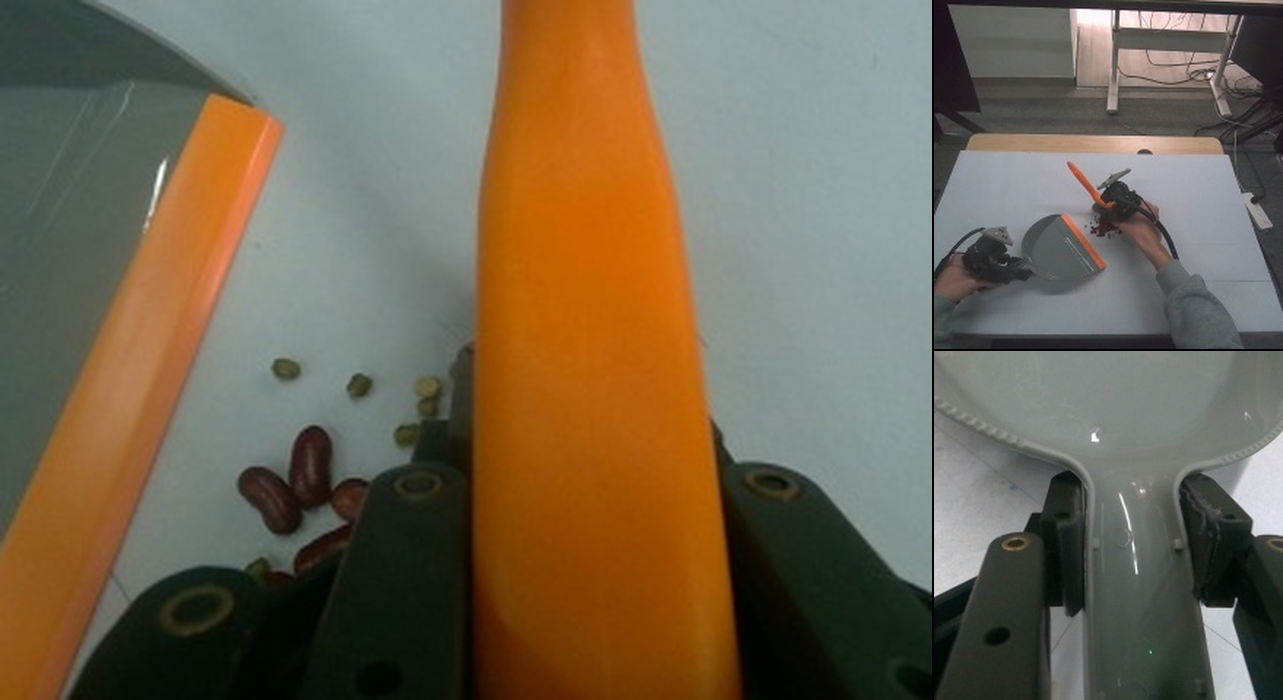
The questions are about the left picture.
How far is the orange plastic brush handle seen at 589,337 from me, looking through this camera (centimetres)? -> 7
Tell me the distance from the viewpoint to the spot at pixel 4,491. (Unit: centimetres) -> 13
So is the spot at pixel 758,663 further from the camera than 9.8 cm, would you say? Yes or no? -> No.
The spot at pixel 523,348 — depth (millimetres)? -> 72
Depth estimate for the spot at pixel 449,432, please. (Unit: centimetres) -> 9
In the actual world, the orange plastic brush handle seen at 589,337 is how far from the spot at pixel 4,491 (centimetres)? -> 12
